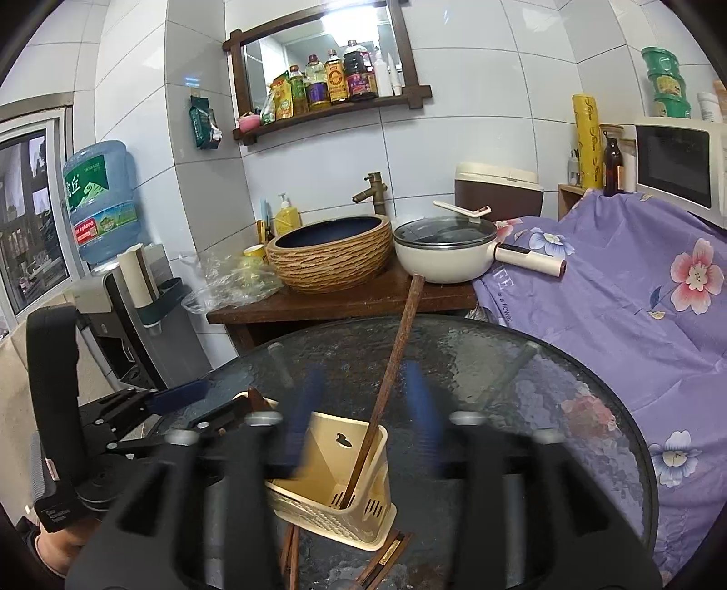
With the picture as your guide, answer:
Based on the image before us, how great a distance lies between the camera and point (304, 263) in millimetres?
701

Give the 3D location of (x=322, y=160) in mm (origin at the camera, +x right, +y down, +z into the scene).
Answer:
(-156, -509, 982)

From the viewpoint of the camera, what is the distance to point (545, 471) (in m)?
0.055

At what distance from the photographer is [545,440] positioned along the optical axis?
0.068 metres

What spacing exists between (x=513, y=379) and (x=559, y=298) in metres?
0.273

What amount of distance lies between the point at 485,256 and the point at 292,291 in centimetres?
55.0

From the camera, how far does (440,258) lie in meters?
0.630

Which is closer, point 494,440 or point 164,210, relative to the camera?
point 494,440

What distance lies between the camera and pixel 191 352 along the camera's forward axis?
896 mm

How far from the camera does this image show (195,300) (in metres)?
0.782

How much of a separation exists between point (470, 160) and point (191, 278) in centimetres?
107.7

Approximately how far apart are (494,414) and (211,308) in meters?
0.818

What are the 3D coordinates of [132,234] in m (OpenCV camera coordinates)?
(-0.762, -0.192, 0.678)

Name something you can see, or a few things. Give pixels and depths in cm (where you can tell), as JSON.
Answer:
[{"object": "long wooden chopstick", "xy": [393, 372], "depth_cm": 16.9}, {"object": "cream plastic utensil caddy", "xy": [318, 459], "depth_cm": 22.1}, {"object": "water dispenser", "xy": [100, 200]}]

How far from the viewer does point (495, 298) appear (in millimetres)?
621

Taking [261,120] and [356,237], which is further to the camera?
[261,120]

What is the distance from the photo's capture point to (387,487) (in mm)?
198

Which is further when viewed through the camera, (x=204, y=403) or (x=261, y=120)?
(x=261, y=120)
